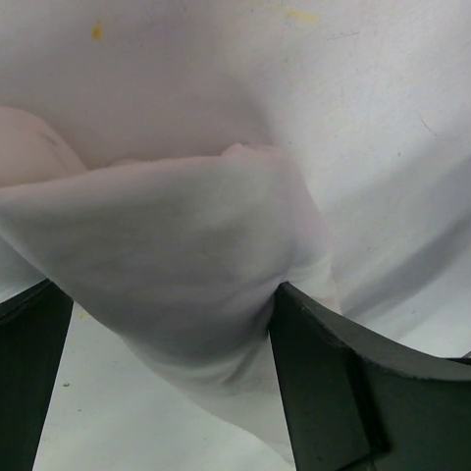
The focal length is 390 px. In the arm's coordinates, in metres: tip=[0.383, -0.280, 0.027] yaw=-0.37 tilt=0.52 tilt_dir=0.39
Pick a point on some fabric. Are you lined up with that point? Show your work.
Fabric: at (176, 249)
Going straight down, the gripper lands at: (168, 283)
Gap right in the picture ≈ -0.002 m
Gap up in the picture ≈ 0.025 m
Picture right, in the arm's axes = (cos(yaw), sin(yaw)) = (cos(-0.37), sin(-0.37)) = (0.932, -0.362)
Picture up, in the arm's axes = (-sin(yaw), cos(yaw)) = (0.362, 0.932)
Move = gap right × picture right + gap up × picture up = -0.002 × (0.932, -0.362) + 0.025 × (0.362, 0.932) = (0.007, 0.024) m
Target = tip + move = (0.383, -0.280) + (0.007, 0.024) = (0.390, -0.256) m
Length of the move = √(0.007² + 0.024²) = 0.025 m
Lined up (within 0.02 m)? 0.025 ≥ 0.02, so no
